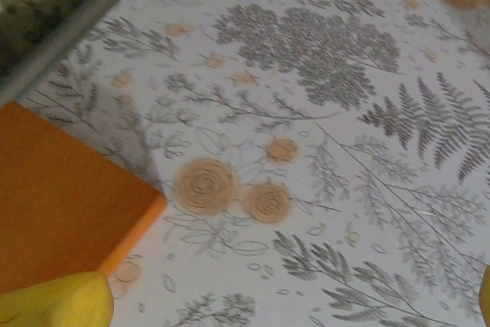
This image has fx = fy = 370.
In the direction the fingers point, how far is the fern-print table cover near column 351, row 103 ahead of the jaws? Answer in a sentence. That'd be 0.199 meters.
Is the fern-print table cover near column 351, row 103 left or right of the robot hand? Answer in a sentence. It's right for the fern-print table cover near column 351, row 103.
